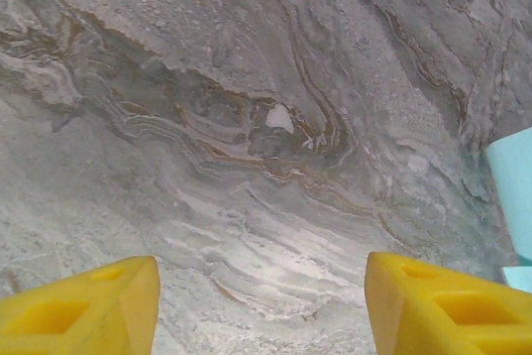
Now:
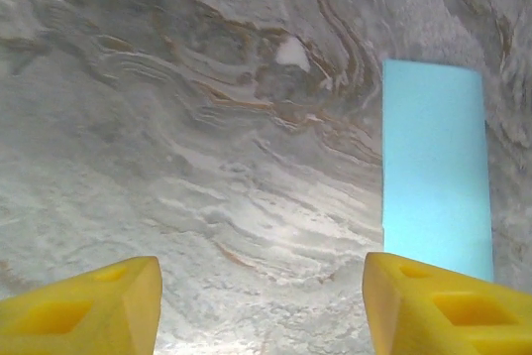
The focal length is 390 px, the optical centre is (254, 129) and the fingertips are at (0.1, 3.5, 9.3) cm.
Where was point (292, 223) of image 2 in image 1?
[279, 264]
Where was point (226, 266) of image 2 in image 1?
[221, 301]
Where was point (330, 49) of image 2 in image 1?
[311, 114]
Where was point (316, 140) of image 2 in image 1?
[300, 191]
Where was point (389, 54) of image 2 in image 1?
[361, 118]
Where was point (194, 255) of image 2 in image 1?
[194, 290]
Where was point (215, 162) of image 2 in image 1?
[214, 208]
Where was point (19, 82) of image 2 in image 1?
[58, 138]
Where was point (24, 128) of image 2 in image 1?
[59, 175]
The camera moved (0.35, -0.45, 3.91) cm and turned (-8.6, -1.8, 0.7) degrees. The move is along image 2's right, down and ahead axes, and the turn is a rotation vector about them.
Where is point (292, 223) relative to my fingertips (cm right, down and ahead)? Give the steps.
Match in image 1: (279, 264)
Lens distortion: small
Corrected for the turn = (279, 264) rotated by (8.6, 1.8, -0.7) degrees = (291, 201)
Disparity in y = 201 - 223 = -22 px
Pixels from centre = 201 - 129 = 72 px
Depth = (focal length * move down - pixels from centre * move ahead) / disparity = (390 * (-0.45) - 72 * 3.91) / (-22) = (-175.5 - 281.52) / (-22) = -457.02 / (-22) = 20.8 cm
Right of the camera = (x - centre x) * depth / focal length = (292 - 254) * 20.8 / 390 = 2.0 cm
Down from the camera = (y - centre y) * depth / focal length = (223 - 129) * 20.8 / 390 = 5.0 cm
Offset = (right, down, depth) - fingertips = (2.0, 5.0, 20.8) - (0.1, 3.5, 9.3) = (1.9, 1.5, 11.5) cm
Between the fingers? no
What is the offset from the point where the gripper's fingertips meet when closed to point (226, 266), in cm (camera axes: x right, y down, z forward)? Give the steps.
Match in image 1: (221, 301)
Lens distortion: small
Corrected for the turn = (221, 301) rotated by (8.6, 1.8, -0.7) degrees = (236, 235)
Disparity in y = 235 - 266 = -31 px
Pixels from centre = 235 - 129 = 106 px
Depth = (focal length * move down - pixels from centre * move ahead) / disparity = (390 * (-0.45) - 106 * 3.91) / (-31) = (-175.5 - 414.46) / (-31) = -589.96 / (-31) = 19.0 cm
Right of the camera = (x - centre x) * depth / focal length = (226 - 254) * 19.0 / 390 = -1.4 cm
Down from the camera = (y - centre y) * depth / focal length = (266 - 129) * 19.0 / 390 = 6.7 cm
Offset = (right, down, depth) - fingertips = (-1.4, 6.7, 19.0) - (0.1, 3.5, 9.3) = (-1.5, 3.2, 9.7) cm
Between the fingers? no
